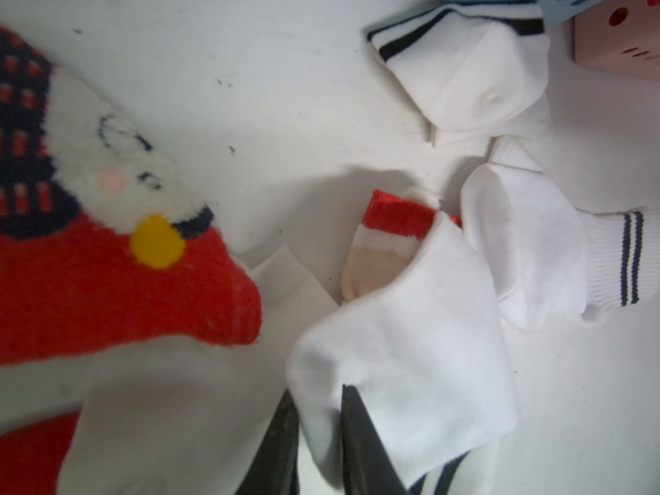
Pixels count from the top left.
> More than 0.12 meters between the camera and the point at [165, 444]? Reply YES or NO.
NO.
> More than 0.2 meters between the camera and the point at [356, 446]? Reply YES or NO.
NO.
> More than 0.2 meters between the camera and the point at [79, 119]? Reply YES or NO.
NO.
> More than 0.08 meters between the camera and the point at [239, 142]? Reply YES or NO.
YES.
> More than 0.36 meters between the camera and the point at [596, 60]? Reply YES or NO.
NO.
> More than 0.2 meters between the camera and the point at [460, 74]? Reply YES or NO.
NO.
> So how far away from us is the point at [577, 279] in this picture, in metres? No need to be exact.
Approx. 0.18 meters.
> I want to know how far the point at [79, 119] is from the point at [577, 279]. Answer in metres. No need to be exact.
Approx. 0.24 meters.
